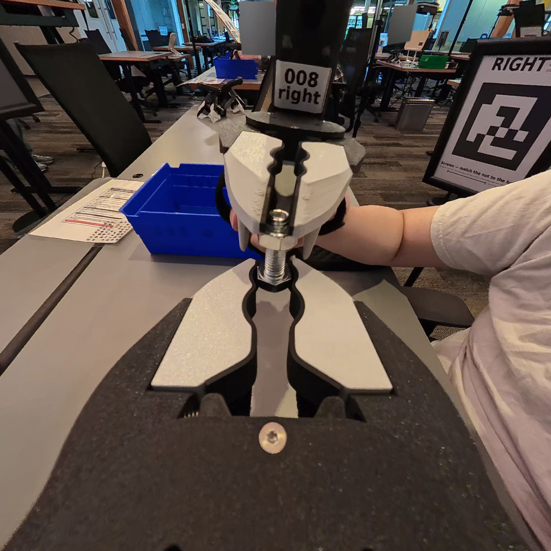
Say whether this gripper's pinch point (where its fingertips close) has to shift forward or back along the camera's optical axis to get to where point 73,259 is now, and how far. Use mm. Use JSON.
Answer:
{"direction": "forward", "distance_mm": 298}

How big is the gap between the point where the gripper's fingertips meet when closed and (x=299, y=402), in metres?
0.213

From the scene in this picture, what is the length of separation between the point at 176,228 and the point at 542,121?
75.9 centimetres

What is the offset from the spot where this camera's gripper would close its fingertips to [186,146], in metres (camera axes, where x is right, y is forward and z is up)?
(-0.380, 0.843, 0.542)

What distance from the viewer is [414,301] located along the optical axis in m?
0.523

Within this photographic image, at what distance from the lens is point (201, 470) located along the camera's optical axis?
0.145ft

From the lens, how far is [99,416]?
5.6cm

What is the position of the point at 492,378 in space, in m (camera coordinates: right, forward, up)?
(0.263, 0.280, -0.125)

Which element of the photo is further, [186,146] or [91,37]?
[91,37]

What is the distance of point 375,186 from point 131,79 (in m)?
3.776

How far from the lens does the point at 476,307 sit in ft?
4.165

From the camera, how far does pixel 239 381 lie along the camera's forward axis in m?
0.070

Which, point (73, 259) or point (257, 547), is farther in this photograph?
point (73, 259)

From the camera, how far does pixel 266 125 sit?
0.500 ft

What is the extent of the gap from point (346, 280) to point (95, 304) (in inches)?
16.69

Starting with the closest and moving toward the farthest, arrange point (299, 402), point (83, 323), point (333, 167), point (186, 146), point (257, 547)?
point (257, 547)
point (333, 167)
point (299, 402)
point (83, 323)
point (186, 146)

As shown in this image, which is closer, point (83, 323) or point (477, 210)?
point (477, 210)

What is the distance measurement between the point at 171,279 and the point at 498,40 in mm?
819

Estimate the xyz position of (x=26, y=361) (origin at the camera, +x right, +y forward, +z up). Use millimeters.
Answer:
(-328, 305, -113)

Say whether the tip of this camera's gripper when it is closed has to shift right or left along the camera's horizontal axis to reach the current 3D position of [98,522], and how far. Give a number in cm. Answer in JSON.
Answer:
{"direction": "left", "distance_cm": 2.8}

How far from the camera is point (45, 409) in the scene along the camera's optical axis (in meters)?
0.268

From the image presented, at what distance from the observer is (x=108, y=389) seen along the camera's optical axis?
62 mm

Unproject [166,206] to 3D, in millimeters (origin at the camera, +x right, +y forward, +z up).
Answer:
(-246, 524, 156)

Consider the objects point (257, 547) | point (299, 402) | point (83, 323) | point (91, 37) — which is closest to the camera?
point (257, 547)

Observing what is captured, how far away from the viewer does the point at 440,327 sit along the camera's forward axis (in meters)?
1.182

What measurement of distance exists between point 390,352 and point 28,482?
360mm

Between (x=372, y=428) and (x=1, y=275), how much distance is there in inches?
24.34
